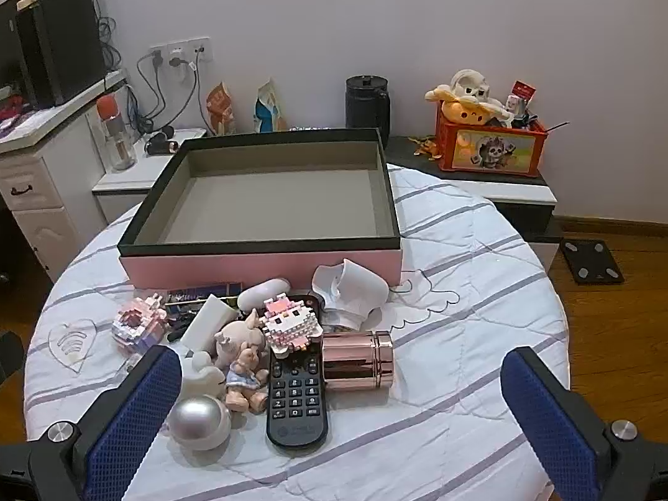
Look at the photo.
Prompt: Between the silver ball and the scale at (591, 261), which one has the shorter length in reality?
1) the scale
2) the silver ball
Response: 2

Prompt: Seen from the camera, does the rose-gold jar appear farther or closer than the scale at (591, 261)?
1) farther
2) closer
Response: 2

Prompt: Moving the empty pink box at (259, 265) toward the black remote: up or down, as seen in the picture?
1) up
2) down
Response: 2

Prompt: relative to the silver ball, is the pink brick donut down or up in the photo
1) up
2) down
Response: 1

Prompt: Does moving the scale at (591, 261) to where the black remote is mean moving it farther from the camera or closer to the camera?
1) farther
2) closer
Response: 2

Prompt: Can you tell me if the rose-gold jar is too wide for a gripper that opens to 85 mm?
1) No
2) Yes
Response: 1

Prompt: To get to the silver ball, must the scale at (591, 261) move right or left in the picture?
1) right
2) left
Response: 2

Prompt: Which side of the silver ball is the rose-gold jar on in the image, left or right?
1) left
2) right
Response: 2

